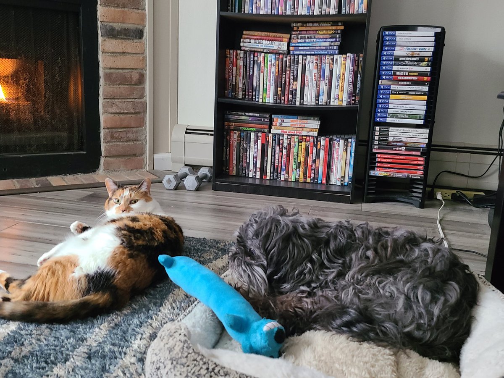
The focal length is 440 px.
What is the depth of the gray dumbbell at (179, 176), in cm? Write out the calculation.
Endpoints: (163, 185), (193, 170)
Real span ≈ 18.5 cm
Apparent span = √((193 − 163)² + (185 − 170)²) = 34 px
Distance = focal length × real span / apparent span = 440 × 18.5 / 34 = 239.4 cm
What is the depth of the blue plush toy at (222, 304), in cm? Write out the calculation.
Endpoints: (158, 256), (280, 352)
Real span ≈ 32.4 cm
Apparent span = √((280 − 158)² + (352 − 256)²) = 155 px
Distance = focal length × real span / apparent span = 440 × 32.4 / 155 = 92.0 cm
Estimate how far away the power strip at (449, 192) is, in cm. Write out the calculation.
Endpoints: (433, 190), (484, 194)
Real span ≈ 28.9 cm
Apparent span = √((484 − 433)² + (194 − 190)²) = 51 px
Distance = focal length × real span / apparent span = 440 × 28.9 / 51 = 249.3 cm
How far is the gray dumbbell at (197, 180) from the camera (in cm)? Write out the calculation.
Endpoints: (185, 187), (212, 171)
Real span ≈ 17.5 cm
Apparent span = √((212 − 185)² + (187 − 171)²) = 31 px
Distance = focal length × real span / apparent span = 440 × 17.5 / 31 = 248.4 cm
